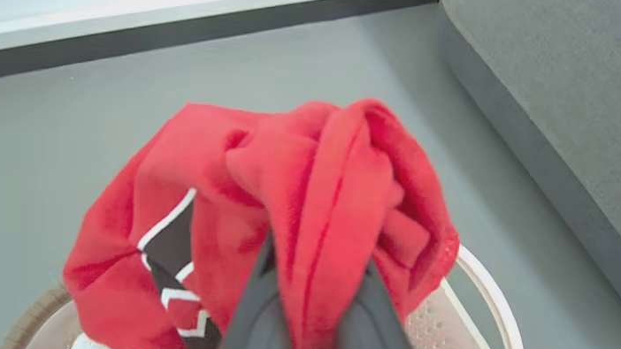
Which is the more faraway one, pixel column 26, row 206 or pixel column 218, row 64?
Pixel column 218, row 64
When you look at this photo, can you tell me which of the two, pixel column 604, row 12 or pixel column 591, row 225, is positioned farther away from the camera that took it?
Pixel column 591, row 225
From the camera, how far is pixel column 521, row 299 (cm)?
About 47.6 centimetres
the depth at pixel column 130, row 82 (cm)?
About 52.7 centimetres
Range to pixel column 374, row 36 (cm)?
About 65.8 centimetres
